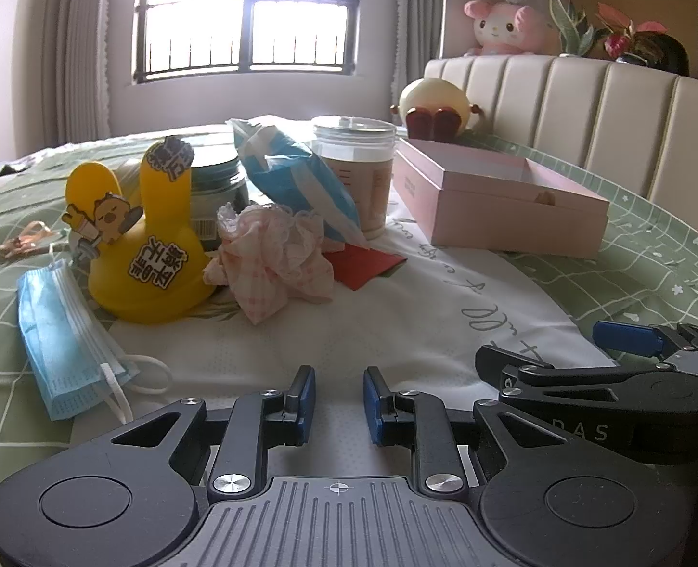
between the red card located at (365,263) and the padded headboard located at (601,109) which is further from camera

The padded headboard

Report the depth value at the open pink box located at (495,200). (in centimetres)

28.6 centimetres

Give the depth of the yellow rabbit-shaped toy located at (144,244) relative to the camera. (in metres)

0.171 metres

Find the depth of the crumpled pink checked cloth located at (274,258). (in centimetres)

19.1 centimetres

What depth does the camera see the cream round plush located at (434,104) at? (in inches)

36.5 inches

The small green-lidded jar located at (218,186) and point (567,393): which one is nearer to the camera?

Point (567,393)

